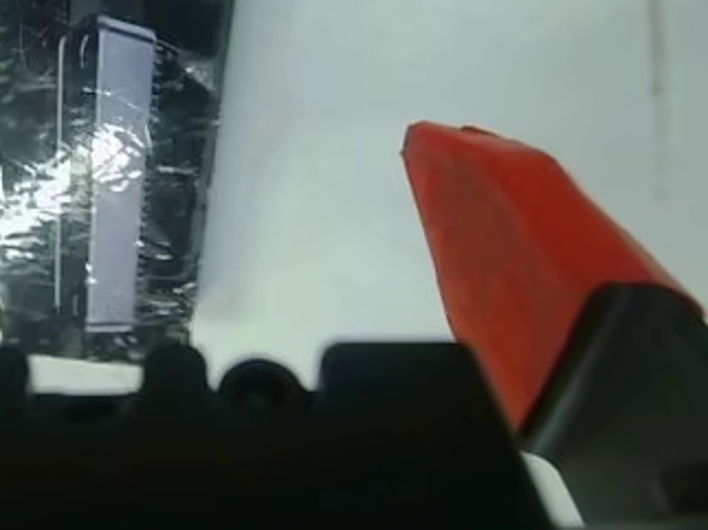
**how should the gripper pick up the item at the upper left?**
Grip it gently and squarely, since the shiny clear wrap looks loose and could slip or tear.

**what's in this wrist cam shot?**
A red-tipped gripper finger and dark gripper hardware over a whitish surface, with a shiny, clear-wrapped dark item holding a pale strip at the upper left.

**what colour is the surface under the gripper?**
whitish, pale grey

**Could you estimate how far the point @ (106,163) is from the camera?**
I'd say 156 mm.

